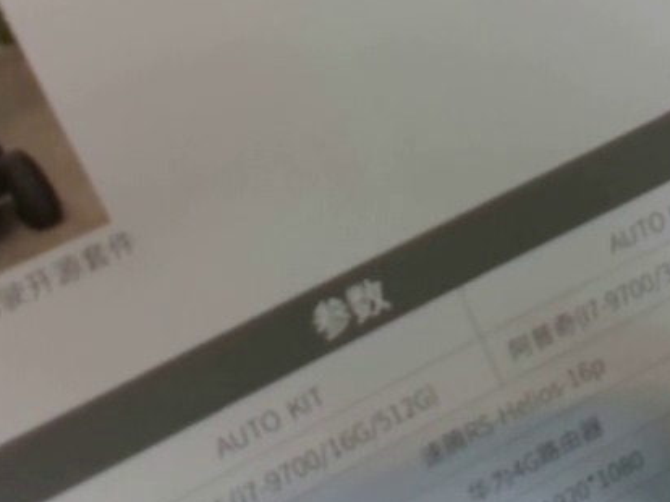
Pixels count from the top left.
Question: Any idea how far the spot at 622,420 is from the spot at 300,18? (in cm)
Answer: Roughly 6.0 centimeters

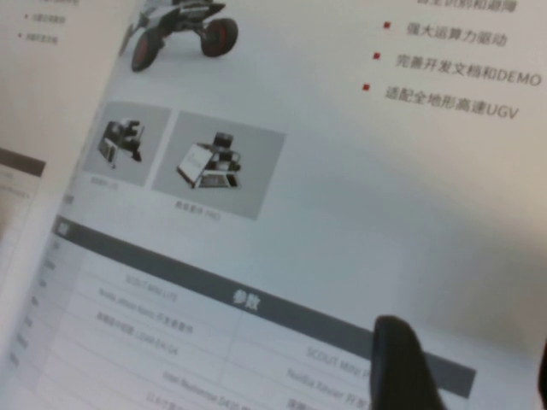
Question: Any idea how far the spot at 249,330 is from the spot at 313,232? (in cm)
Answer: Roughly 3.3 centimeters

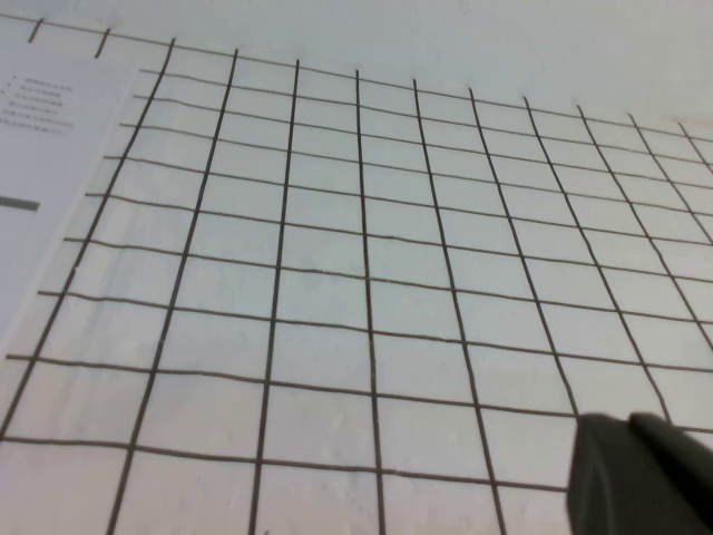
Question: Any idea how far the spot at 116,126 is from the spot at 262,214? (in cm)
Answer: Roughly 12.0 centimeters

